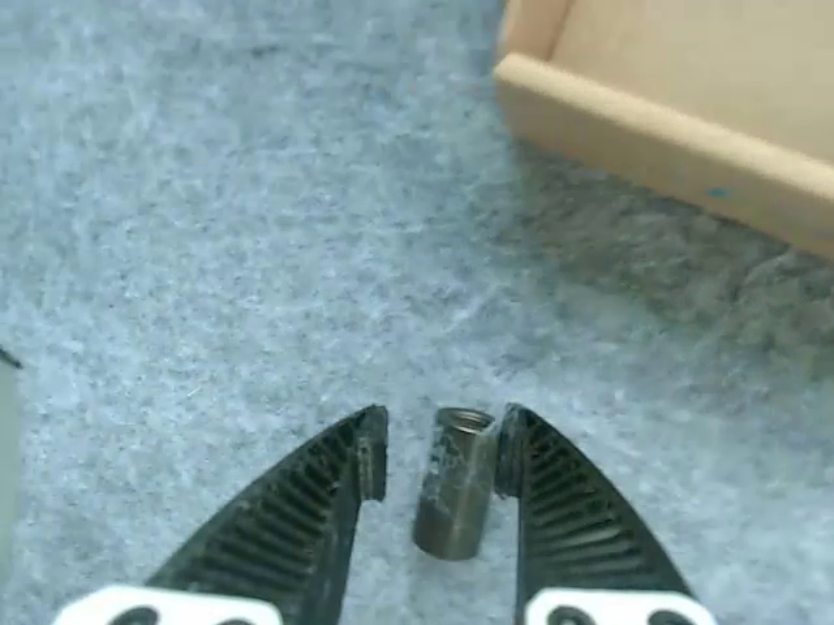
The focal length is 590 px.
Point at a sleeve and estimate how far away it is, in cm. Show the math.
Location: (454, 500)
Opposite edges: (443, 559), (473, 409)
Span in pixels = sqrt((473 - 443)^2 + (559 - 409)^2) = 153 px
Real span: about 3.7 cm
Depth = focal length * real span / span in pixels = 590 * 3.7 / 153 = 14.3 cm
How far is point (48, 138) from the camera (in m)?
0.17
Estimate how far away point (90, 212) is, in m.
0.17
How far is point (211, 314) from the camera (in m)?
0.17
